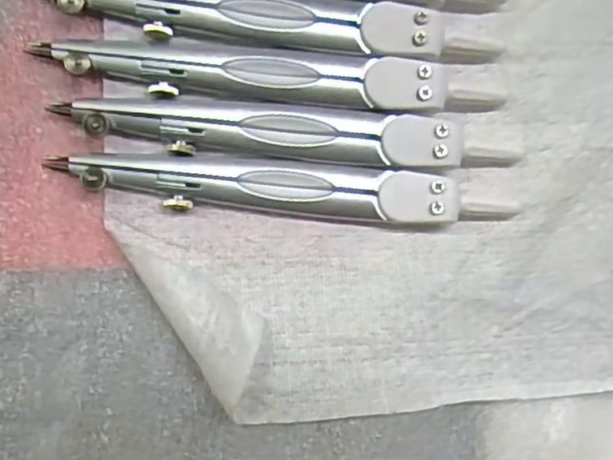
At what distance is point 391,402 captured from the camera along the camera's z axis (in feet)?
0.564

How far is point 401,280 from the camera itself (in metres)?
0.178

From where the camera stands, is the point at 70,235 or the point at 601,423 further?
the point at 601,423

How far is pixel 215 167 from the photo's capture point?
6.79 inches

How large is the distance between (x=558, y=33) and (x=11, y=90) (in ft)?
0.522

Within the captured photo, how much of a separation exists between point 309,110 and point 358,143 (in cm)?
1.7

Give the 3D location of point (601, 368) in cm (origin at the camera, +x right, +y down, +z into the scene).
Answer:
(9.3, 4.3, 19.5)

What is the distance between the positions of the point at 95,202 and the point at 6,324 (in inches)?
1.54

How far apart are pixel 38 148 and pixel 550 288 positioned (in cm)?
15.5

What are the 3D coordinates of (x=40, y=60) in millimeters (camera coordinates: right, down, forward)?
(-73, -46, 170)

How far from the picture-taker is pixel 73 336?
0.163 m

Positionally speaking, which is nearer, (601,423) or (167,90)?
(167,90)

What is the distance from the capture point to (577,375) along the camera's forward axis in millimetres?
194

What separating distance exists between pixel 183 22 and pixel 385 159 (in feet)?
0.223

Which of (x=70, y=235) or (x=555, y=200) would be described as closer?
(x=70, y=235)

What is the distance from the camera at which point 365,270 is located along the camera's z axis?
0.584ft

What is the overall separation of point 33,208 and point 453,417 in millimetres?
132

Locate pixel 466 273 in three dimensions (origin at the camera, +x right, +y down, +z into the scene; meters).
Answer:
(0.047, 0.013, 0.183)

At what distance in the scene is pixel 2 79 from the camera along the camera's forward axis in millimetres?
168

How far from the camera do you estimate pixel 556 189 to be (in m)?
0.189

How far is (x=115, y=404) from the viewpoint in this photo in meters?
0.162
